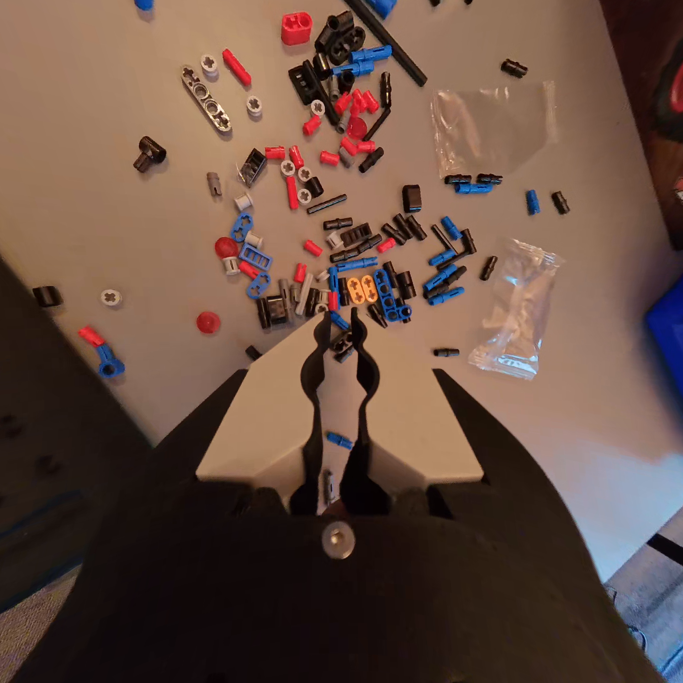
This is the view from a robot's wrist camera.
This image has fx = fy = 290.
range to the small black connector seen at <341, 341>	166 mm
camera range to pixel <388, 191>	169 mm
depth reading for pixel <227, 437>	72 mm
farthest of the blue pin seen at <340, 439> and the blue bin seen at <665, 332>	the blue bin
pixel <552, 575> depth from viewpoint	49 mm
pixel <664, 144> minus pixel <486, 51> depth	28 mm
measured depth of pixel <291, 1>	146 mm
